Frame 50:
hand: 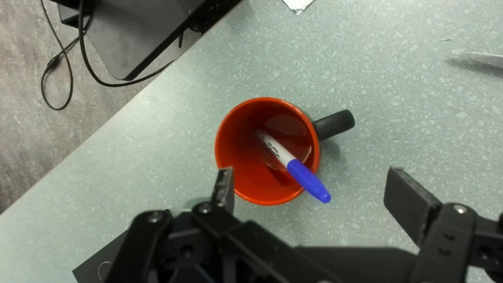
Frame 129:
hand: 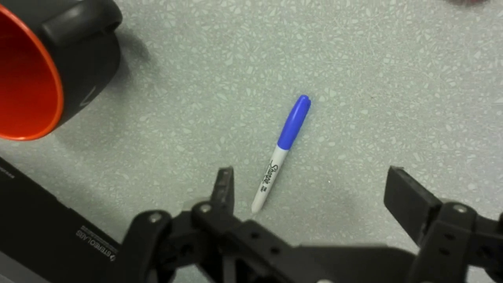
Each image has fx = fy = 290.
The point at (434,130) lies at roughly 24.4 cm from the camera.
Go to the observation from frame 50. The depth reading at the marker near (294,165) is 22.3 cm.
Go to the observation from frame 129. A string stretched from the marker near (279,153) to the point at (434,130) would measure 13.2 cm.
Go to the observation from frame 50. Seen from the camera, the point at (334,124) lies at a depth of 23.1 cm.
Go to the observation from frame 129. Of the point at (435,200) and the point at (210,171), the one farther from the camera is the point at (210,171).
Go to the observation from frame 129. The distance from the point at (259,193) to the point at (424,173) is 15.5 cm.
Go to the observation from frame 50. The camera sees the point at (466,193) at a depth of 26.4 cm.
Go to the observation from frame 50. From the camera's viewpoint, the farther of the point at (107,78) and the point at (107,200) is the point at (107,78).
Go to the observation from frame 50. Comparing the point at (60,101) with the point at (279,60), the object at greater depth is the point at (60,101).
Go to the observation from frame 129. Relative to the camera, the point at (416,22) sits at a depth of 20.6 cm.
